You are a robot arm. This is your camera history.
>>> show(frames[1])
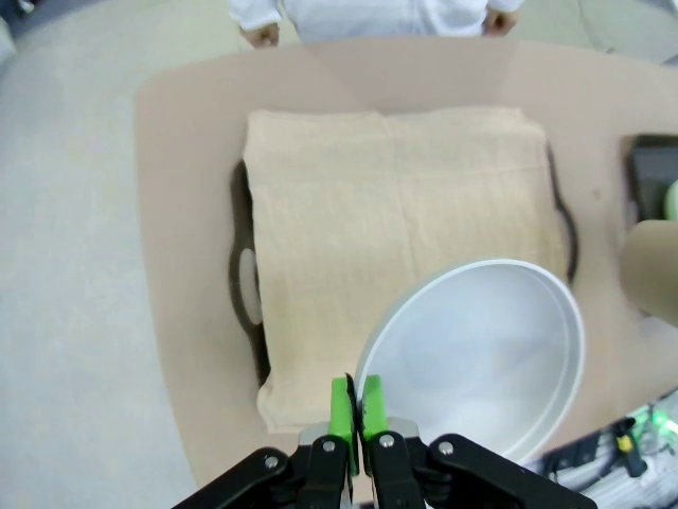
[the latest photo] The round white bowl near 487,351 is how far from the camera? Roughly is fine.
About 0.17 meters.
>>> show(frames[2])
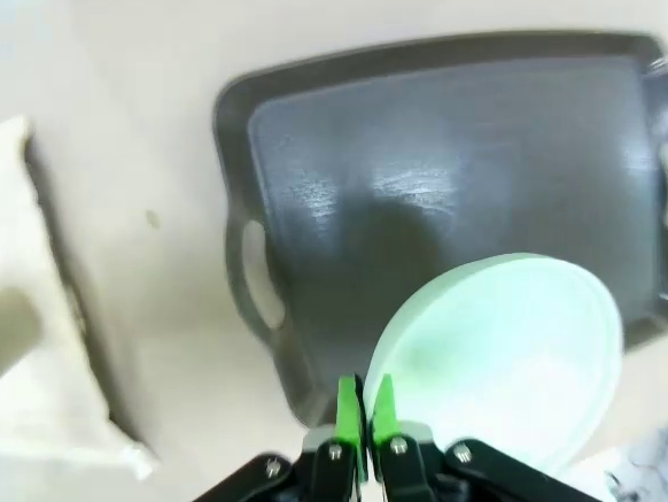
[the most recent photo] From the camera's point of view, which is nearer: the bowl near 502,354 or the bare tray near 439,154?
The bowl.
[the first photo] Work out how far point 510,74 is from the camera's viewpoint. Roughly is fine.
About 0.47 meters.
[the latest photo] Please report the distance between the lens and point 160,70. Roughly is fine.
About 0.27 meters.
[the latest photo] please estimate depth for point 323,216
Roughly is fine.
About 0.31 meters.
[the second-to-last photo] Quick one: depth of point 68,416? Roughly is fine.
About 1.12 meters.
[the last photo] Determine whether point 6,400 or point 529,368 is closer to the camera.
Point 529,368.
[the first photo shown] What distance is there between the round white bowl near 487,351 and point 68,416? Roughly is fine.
About 1.53 meters.
